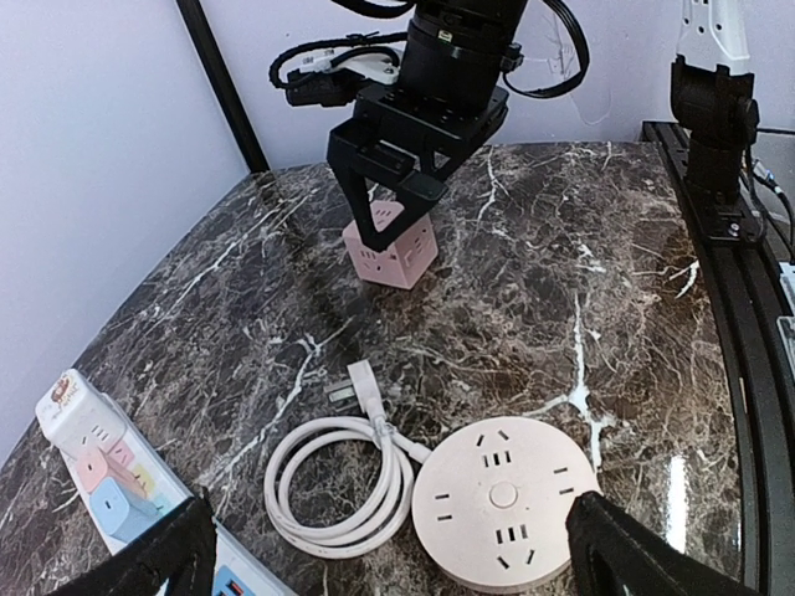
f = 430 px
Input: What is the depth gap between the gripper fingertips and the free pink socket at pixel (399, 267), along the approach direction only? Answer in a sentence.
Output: Projected onto the approach axis, the distance from the fingertips to the free pink socket at pixel (399, 267) comes to 0.292 m.
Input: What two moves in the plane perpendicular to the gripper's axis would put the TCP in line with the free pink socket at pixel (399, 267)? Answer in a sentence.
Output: Aligning the claw with the free pink socket at pixel (399, 267) in the gripper's own frame takes 0.006 m to the right and 0.040 m down.
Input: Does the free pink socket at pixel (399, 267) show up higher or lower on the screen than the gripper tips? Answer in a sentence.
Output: The free pink socket at pixel (399, 267) is higher in the 2D image.
